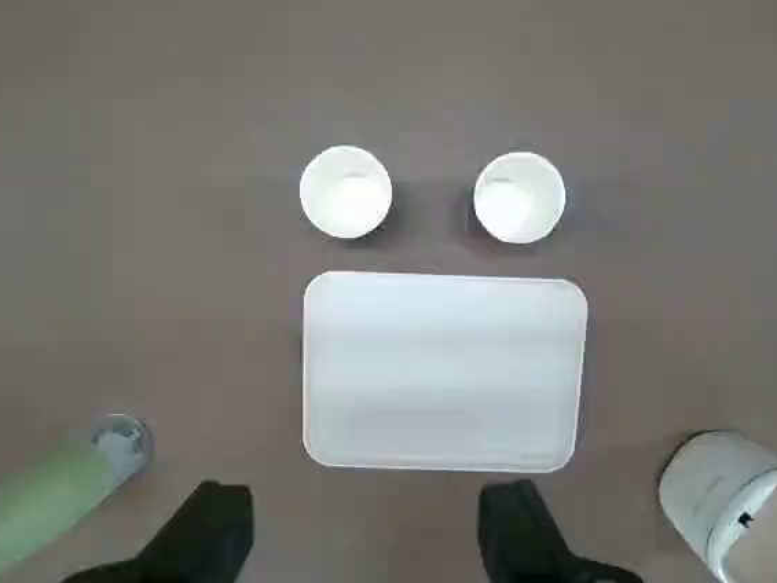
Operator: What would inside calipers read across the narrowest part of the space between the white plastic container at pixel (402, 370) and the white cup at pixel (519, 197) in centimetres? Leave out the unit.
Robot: 3.8
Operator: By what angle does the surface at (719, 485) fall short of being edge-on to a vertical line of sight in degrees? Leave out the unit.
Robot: 0
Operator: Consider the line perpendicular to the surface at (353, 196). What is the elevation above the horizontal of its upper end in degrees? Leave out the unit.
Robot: 79
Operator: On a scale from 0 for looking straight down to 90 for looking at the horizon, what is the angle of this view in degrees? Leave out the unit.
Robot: 6
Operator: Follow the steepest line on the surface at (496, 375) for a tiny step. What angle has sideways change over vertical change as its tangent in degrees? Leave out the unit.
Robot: 89
